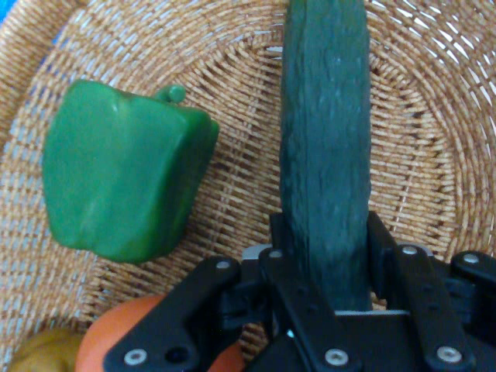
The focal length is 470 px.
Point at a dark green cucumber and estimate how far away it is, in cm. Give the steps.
Pixel: (326, 75)
Edges: (280, 155), (369, 155)
Size in pixels = 369 - 280 = 89 px
Actual size ≈ 3.3 cm
Depth = focal length * actual size / size in pixels = 470 * 3.3 / 89 = 17.4 cm
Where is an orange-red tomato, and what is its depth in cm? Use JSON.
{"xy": [111, 327], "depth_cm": 18.8}
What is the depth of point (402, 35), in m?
0.23
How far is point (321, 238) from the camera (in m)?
0.17
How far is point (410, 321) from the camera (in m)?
0.11
